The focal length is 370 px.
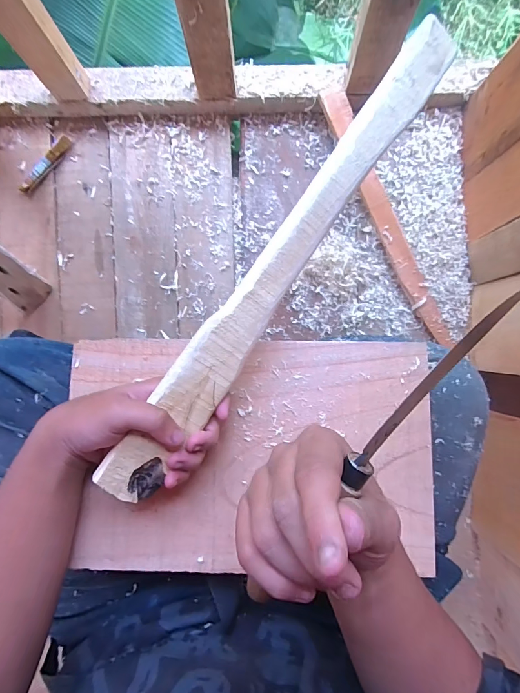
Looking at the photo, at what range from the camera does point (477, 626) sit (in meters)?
0.535

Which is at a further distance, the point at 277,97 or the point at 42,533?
the point at 277,97

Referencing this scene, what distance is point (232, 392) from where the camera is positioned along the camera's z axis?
1.099 feet

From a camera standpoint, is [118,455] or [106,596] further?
[106,596]

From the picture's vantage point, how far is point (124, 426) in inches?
10.28

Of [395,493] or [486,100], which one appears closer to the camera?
[395,493]

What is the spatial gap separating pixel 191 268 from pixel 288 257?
0.903 ft

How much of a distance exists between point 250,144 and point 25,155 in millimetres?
335

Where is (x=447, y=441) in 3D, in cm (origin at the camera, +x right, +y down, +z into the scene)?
(17.8, 9.0, 35.1)

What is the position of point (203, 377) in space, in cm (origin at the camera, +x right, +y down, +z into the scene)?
(-4.5, 2.4, 29.1)

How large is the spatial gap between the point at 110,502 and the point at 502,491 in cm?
46.2

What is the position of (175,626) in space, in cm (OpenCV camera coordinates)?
(-7.7, 25.6, 33.7)

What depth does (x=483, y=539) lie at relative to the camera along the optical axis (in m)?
0.519

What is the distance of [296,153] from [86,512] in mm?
527

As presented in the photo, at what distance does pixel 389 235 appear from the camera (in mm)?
507

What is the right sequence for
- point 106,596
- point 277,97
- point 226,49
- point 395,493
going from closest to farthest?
point 395,493 → point 106,596 → point 226,49 → point 277,97

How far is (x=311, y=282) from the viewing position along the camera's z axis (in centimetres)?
54.3

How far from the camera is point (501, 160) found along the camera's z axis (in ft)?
1.453

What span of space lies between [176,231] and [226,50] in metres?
0.228

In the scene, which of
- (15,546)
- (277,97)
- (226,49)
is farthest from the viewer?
(277,97)

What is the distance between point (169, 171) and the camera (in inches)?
21.53

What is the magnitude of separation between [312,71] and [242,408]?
18.67 inches

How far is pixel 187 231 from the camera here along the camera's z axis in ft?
1.802
